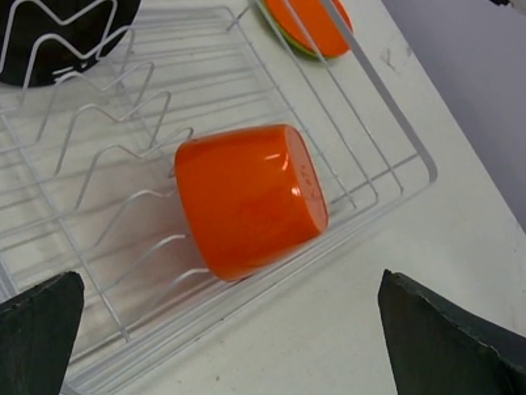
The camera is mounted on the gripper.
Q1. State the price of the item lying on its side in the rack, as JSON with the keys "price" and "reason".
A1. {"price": null, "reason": "The photo doesn't show what it cost."}

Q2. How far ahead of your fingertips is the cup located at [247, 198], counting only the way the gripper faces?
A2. 15.5 cm.

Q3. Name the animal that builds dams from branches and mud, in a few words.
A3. The beaver

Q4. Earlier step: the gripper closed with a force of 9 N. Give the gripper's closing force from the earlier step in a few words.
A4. 9 N

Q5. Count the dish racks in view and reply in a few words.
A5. One dish rack

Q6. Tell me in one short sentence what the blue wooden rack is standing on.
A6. The rack is white wire rather than blue wood, and it stands on a pale surface.

